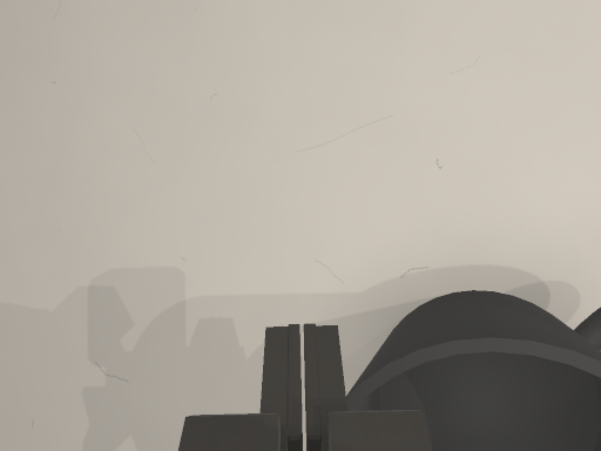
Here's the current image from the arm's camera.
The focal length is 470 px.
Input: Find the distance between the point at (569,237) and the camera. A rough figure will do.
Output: Maybe 19 centimeters.
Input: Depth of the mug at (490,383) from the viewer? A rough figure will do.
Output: Roughly 19 centimeters from the viewpoint.
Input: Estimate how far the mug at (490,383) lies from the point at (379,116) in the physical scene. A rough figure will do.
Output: Close to 12 centimeters.
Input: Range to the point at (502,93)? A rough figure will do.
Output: Its depth is about 20 centimeters.
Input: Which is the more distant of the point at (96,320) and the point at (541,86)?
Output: The point at (96,320) is farther.
